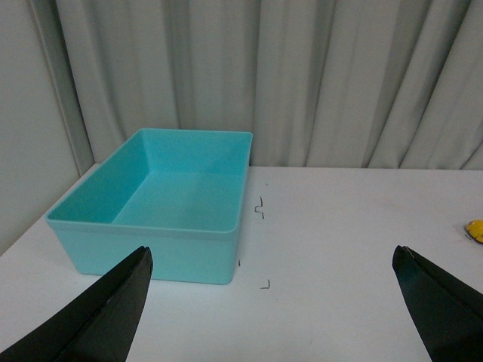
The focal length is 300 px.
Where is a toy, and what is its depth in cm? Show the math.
Position in the image: (475, 231)
Edges: (473, 220), (473, 240)
Size in pixels = 240 - 220 = 20 px
Real size ~ 3.3 cm
Distance from the camera = focal length * real size / size in pixels = 300 * 3.3 / 20 = 49.5 cm
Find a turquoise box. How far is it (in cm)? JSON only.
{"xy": [163, 203], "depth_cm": 56.9}
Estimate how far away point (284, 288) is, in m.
0.406
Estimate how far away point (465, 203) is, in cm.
59.6
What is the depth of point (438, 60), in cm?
55.5
